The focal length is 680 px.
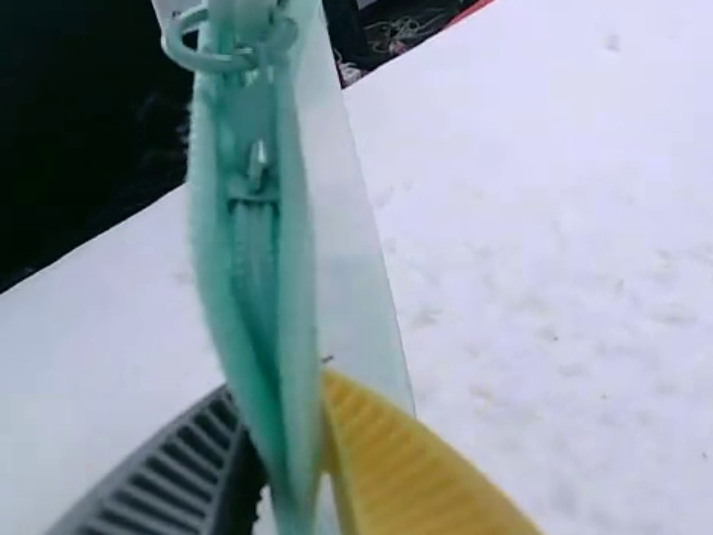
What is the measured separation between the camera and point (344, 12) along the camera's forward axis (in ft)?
7.515

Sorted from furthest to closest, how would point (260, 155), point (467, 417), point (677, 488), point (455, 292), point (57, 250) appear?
1. point (57, 250)
2. point (455, 292)
3. point (467, 417)
4. point (677, 488)
5. point (260, 155)

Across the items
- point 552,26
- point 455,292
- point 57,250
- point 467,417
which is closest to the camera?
point 467,417

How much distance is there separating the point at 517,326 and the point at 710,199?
0.128 m

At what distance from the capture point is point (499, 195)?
413 mm

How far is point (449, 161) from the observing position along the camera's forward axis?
1.487 feet

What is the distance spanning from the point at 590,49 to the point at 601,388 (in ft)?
1.041

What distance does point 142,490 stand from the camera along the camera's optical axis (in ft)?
0.334

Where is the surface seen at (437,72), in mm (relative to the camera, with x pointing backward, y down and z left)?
(-554, -158, -65)

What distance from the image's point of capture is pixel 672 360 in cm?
29.7

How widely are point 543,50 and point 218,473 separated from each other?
1.647 feet

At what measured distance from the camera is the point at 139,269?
1.476ft

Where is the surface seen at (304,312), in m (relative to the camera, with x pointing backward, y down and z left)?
(-0.121, 0.008, 0.009)

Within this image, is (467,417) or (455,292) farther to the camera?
(455,292)

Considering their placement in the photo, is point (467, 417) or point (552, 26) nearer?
point (467, 417)

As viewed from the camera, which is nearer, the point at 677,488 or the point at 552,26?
the point at 677,488

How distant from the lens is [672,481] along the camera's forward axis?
0.259 metres

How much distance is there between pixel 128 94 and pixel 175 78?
4.9 centimetres

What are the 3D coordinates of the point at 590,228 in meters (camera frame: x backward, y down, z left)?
(-0.371, -0.021, -0.124)

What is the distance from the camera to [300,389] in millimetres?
121

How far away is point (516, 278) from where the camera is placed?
0.357 metres

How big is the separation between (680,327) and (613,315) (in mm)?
28

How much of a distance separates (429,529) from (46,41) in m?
0.582
